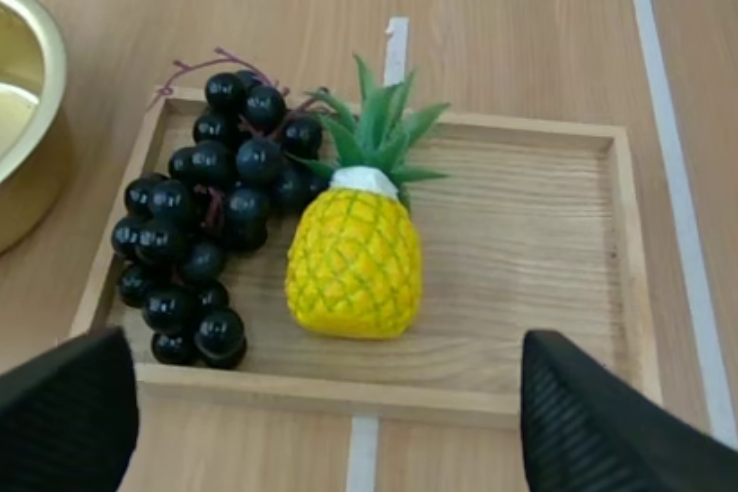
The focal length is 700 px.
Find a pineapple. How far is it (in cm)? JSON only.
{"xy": [356, 255], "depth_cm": 28.6}
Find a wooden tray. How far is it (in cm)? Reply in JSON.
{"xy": [532, 232], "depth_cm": 36.2}
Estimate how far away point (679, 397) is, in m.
0.329
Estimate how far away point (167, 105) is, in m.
0.376
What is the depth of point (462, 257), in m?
0.352
